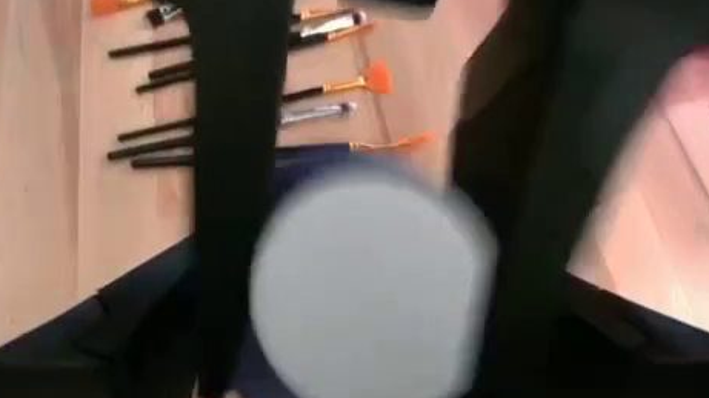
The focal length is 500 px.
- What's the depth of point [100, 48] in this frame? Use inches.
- 11.7 inches.
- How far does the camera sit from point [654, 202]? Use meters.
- 0.350 meters.
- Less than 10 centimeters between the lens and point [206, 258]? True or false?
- True.
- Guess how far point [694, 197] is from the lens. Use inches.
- 14.1 inches.
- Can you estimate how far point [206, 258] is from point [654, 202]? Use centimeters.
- 36.2 centimeters.
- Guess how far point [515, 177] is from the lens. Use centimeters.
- 6.3 centimeters.
